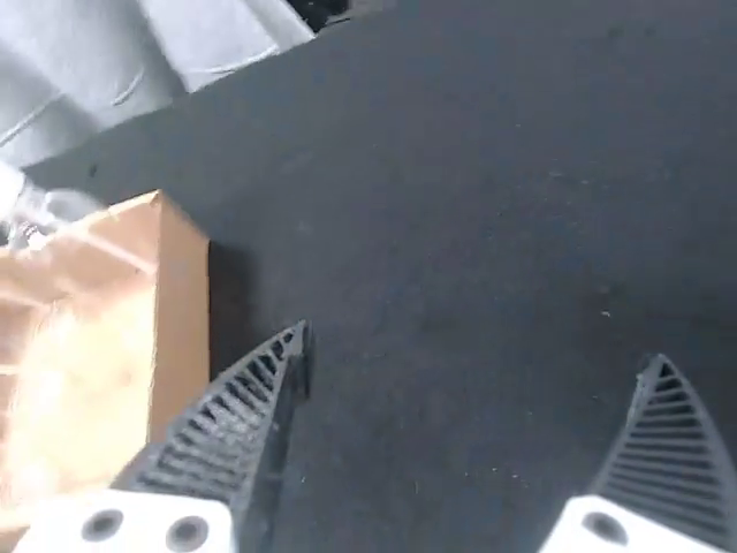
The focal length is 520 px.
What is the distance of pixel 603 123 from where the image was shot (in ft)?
0.870

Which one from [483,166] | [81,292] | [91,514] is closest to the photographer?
[91,514]

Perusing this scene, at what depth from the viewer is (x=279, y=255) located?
0.989 ft

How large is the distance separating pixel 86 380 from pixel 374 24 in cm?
30.0

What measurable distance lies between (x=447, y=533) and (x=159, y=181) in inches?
11.76

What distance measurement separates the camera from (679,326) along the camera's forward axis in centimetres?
20.9

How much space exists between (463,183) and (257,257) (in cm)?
12.5

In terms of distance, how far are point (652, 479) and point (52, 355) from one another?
339mm

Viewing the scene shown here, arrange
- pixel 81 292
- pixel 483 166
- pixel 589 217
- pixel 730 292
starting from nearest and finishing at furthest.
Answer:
pixel 730 292
pixel 589 217
pixel 483 166
pixel 81 292

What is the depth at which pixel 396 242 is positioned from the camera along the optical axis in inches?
10.84

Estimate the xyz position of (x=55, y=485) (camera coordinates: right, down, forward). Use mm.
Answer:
(-164, 115, 280)

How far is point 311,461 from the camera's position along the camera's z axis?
0.236m

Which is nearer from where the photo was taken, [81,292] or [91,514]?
[91,514]

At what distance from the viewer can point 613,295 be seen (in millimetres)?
223

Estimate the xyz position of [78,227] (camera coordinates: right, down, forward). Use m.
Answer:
(-0.128, -0.020, 0.237)

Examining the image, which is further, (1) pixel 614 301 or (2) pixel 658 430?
(1) pixel 614 301

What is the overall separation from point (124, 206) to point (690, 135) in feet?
0.935

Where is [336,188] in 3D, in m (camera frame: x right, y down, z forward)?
(-0.015, -0.049, 0.310)

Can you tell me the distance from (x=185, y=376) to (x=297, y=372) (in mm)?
149

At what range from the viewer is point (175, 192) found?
363mm

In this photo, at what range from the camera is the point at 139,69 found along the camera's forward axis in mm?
549

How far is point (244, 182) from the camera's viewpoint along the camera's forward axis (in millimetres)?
342

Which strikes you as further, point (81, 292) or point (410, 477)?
point (81, 292)
